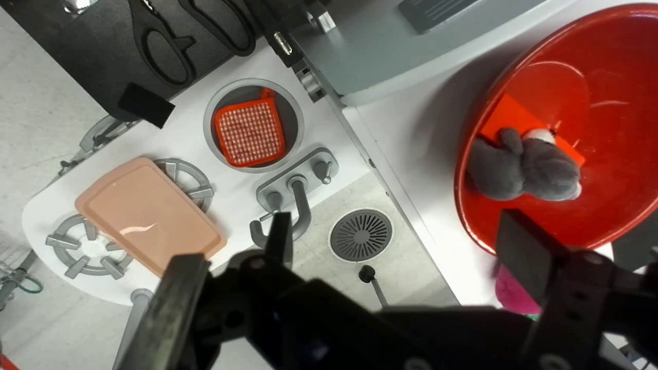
- Using depth, how far is the peach tray at x=160, y=216 from the grey plush toy at x=496, y=172? [millimetres] Number only.
= 572
- Estimate how far the point at x=354, y=171 lies from the sink at x=292, y=115 in the physical scene. [millimetres] Number only.
= 156
- Report the depth value at the sink at x=292, y=115. [millimetres] Number only.
= 628
- please estimate depth for the point at x=568, y=183
[millimetres] Number only.
= 212
- Can you tell if the point at x=66, y=38 is closer to the camera than the grey plush toy at x=496, y=172? (Y/N)
= N.
- how far away is the point at x=492, y=207 from the camera in this shot
[millimetres] Number only.
= 263
